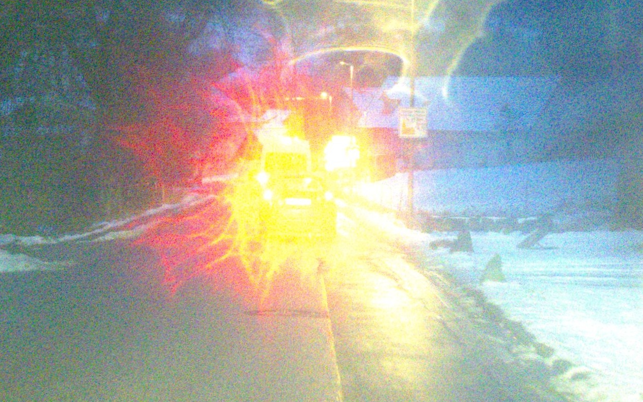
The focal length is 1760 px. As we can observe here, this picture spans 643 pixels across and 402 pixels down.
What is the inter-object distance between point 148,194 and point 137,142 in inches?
435

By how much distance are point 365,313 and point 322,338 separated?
122 inches

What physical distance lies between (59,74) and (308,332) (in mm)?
14295

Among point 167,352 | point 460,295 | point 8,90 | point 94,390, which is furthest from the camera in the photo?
point 8,90

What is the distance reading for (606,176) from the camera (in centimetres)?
1130

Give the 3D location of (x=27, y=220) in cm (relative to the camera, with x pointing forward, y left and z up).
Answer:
(4403, 732, -49)

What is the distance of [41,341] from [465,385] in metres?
4.75

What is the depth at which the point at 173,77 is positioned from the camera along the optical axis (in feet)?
225

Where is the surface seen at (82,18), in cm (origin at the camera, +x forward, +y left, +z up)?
(3114, 422, 319)

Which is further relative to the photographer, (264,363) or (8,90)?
(8,90)

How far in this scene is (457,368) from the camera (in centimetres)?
1432

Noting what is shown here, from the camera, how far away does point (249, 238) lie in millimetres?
36984

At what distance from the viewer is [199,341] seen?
54.2 feet

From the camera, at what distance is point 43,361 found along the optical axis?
15000mm

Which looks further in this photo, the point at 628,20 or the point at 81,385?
the point at 81,385

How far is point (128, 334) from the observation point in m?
17.0

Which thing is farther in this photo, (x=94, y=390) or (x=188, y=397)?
(x=94, y=390)

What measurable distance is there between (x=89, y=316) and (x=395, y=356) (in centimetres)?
518

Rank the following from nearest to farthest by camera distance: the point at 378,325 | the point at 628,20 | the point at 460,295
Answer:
the point at 628,20, the point at 378,325, the point at 460,295

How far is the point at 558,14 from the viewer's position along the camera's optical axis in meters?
11.3

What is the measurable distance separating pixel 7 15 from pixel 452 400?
17791mm

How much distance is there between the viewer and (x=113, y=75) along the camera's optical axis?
68757 millimetres

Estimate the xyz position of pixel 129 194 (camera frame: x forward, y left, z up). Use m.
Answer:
(68.39, 7.45, 0.25)
